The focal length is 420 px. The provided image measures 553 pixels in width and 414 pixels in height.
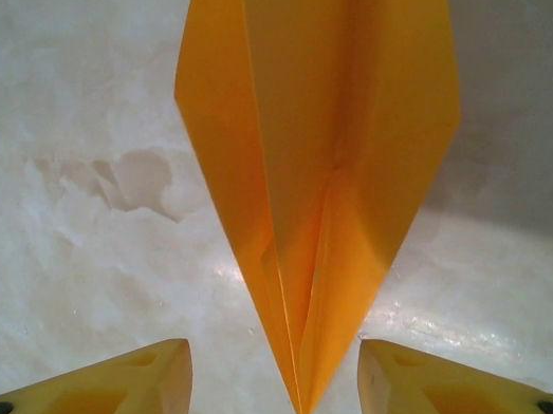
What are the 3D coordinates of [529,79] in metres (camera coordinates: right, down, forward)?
(0.065, -0.033, 0.106)

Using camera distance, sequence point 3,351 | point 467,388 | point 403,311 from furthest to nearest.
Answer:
point 3,351, point 403,311, point 467,388

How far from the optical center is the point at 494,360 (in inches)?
5.11

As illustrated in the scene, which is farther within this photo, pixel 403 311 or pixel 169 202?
pixel 169 202

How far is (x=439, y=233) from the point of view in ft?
0.413

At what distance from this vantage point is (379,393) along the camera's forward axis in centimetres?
7.8

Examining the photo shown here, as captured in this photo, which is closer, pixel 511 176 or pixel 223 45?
pixel 223 45

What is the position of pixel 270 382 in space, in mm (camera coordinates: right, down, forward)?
(-3, 71, 168)

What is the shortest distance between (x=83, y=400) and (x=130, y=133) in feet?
0.368

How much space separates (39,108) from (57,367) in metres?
0.139

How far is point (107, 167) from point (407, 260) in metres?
0.123

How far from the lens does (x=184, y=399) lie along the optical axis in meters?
0.089

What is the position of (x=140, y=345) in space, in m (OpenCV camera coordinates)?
(-0.063, 0.065, 0.193)

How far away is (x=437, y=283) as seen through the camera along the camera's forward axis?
130 millimetres

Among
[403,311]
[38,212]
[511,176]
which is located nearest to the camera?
[511,176]

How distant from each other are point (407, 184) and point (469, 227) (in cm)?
4.3

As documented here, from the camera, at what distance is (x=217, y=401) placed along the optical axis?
182mm

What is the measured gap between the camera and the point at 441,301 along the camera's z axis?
0.431 feet

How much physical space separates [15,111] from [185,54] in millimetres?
135

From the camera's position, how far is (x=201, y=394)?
0.185 meters

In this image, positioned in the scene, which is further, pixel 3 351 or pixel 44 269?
pixel 3 351

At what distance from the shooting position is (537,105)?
4.22 inches

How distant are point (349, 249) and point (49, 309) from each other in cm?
17.9
